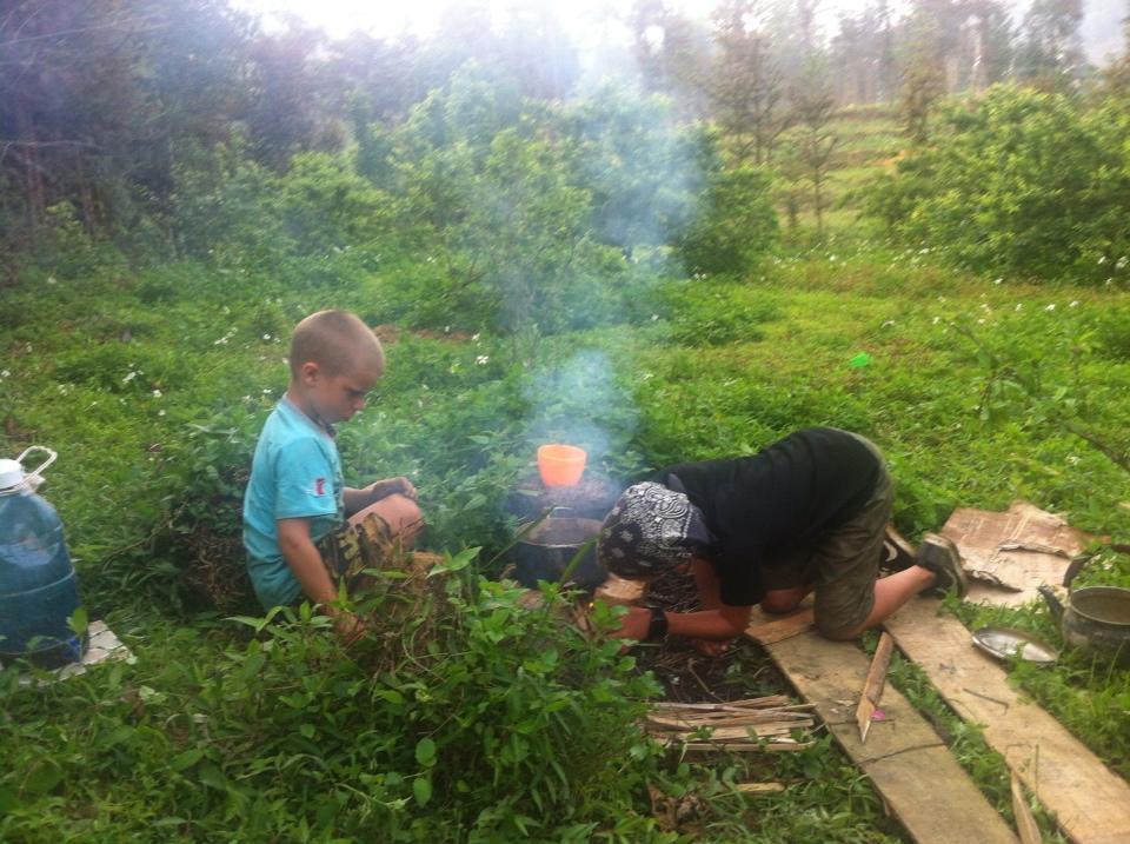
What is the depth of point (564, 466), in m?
3.98
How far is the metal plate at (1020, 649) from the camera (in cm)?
357.8
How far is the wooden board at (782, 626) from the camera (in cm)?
377.9
